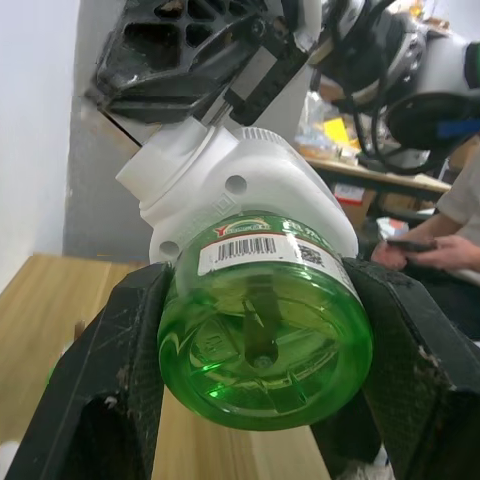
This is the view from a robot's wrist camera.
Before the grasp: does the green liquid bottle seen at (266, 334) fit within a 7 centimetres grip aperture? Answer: Yes
